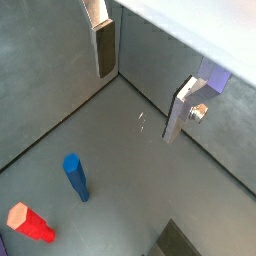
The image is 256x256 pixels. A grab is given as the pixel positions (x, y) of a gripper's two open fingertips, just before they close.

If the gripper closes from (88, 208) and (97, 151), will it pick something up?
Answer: No

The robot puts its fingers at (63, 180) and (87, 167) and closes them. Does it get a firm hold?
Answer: Yes

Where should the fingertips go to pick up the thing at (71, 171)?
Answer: [[62, 186], [89, 164]]

